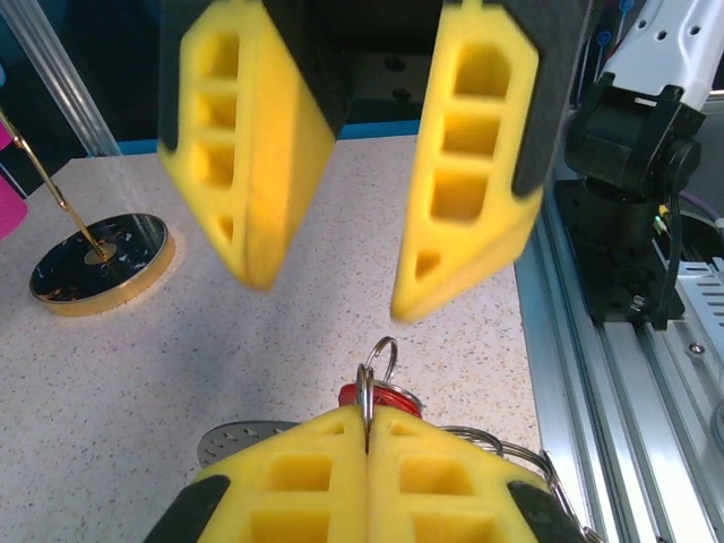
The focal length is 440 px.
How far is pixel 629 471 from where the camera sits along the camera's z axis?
27.6 centimetres

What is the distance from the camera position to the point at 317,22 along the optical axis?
12.0 cm

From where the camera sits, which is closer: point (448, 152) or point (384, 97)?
point (448, 152)

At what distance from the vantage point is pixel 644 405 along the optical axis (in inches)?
12.00

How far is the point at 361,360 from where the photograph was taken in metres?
0.37

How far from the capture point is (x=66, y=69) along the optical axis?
70.2 cm

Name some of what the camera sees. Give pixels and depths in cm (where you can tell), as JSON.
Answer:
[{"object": "keyring", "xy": [365, 390]}, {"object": "metal rail", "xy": [634, 373], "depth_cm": 32.3}]

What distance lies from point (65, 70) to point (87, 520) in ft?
2.30

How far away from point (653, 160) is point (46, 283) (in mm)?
580

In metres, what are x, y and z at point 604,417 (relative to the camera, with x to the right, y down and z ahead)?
(0.169, 0.103, 0.304)

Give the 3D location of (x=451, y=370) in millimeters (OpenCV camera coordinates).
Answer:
(71, 79, 348)

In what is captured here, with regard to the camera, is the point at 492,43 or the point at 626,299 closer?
the point at 492,43

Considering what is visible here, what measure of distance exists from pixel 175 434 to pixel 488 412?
23.9 centimetres

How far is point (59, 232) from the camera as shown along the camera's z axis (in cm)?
58.6

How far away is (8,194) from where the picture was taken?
333 millimetres

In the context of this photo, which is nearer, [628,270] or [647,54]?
[647,54]

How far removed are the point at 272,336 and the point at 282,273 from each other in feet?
0.28

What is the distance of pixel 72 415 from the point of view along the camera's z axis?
1.204 feet
